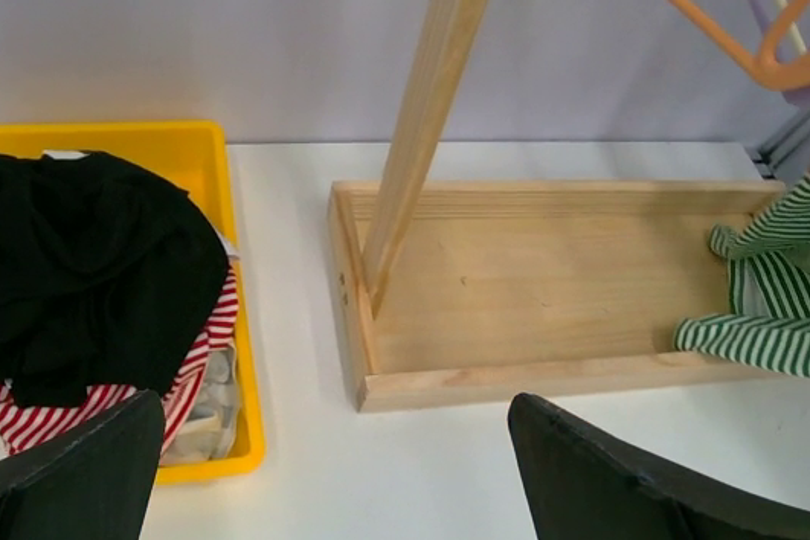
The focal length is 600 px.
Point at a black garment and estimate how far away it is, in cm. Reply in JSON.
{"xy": [77, 270], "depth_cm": 37.8}
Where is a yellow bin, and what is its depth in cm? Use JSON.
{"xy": [182, 151], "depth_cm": 62.9}
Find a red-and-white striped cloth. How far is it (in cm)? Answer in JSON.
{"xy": [16, 429], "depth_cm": 41.3}
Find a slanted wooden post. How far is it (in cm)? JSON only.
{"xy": [443, 37], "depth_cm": 34.7}
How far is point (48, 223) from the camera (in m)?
0.38
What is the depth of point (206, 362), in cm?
46.3
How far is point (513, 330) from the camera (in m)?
0.62
